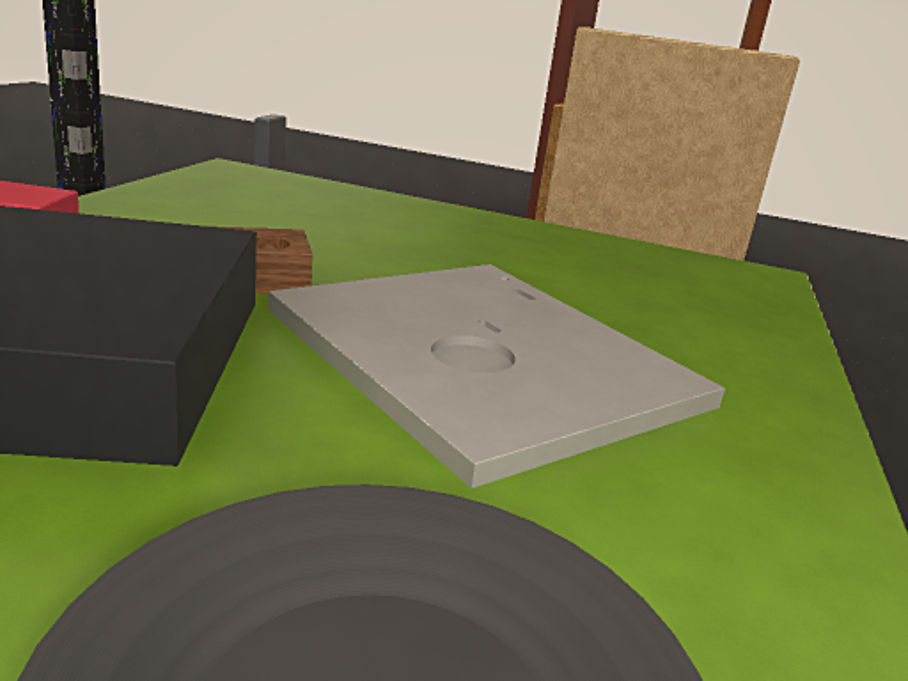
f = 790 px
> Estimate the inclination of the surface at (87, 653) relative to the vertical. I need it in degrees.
65 degrees.
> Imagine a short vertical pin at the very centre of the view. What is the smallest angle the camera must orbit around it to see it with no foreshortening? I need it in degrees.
24 degrees.
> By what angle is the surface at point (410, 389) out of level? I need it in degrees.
0 degrees.
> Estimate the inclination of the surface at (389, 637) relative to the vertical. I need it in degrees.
90 degrees.
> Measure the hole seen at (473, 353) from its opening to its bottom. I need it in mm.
6 millimetres.
